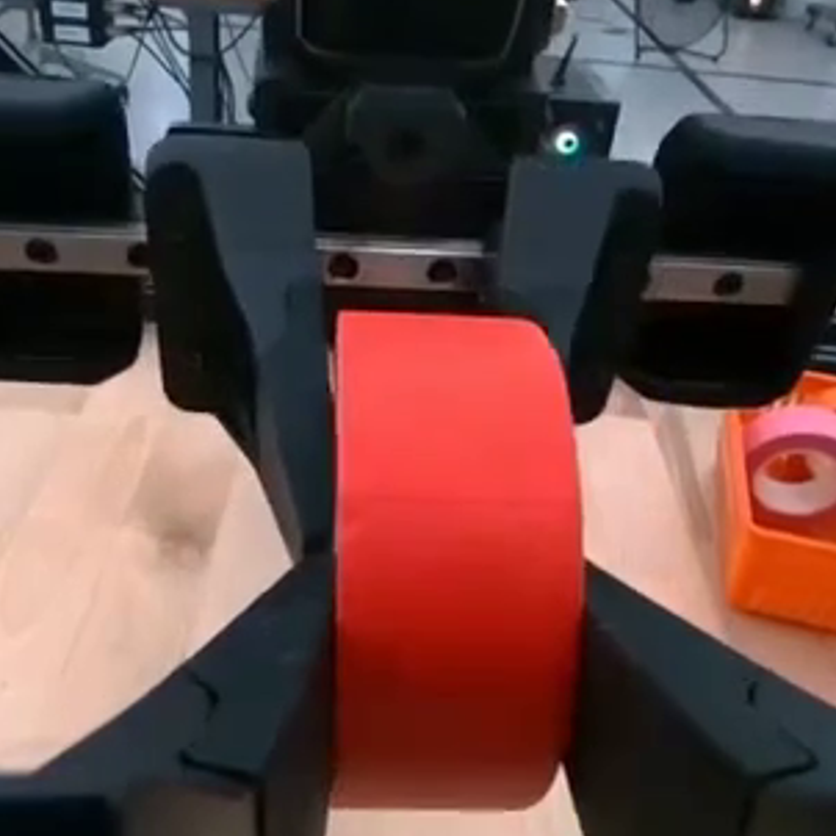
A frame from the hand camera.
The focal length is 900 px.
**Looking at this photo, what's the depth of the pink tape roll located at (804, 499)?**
17.7 inches.

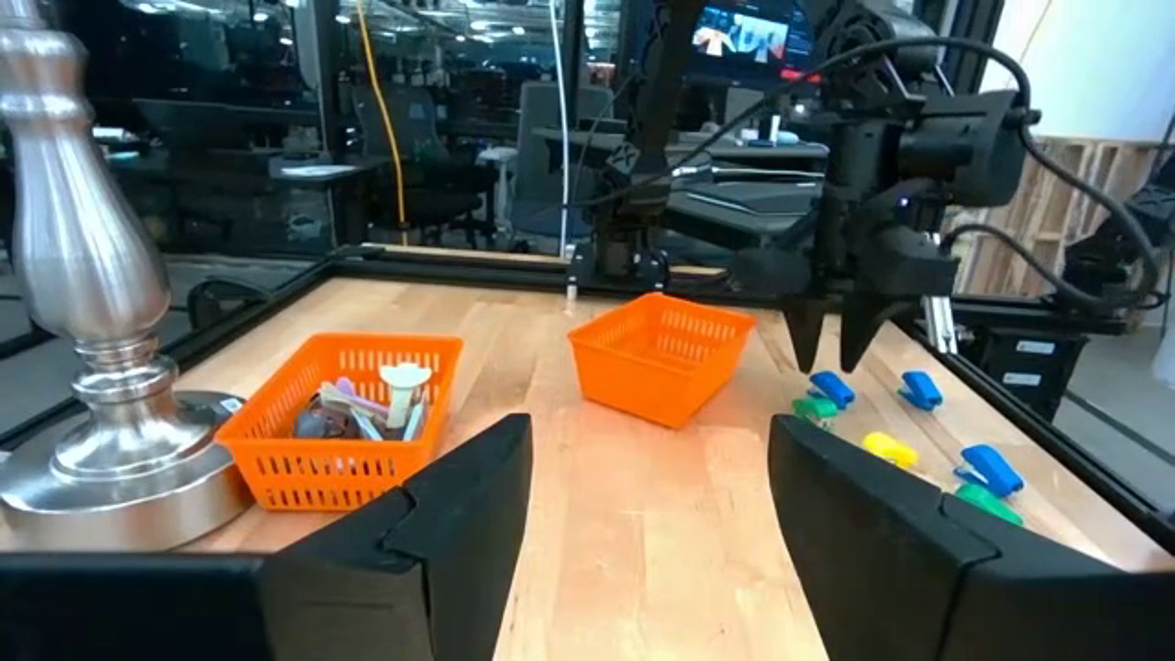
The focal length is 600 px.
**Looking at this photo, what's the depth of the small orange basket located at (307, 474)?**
13.1 inches.

